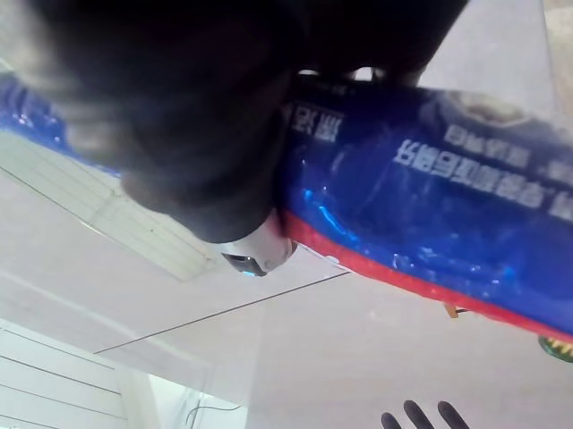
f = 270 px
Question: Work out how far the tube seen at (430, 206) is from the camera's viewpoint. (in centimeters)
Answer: 6.9cm

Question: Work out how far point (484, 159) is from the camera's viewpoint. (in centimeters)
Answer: 6.7cm

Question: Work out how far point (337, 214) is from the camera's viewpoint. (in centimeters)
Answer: 8.0cm

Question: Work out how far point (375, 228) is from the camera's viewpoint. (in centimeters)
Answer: 7.4cm

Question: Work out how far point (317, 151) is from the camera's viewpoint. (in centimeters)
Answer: 8.0cm

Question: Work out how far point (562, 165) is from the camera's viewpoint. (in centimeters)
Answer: 6.4cm

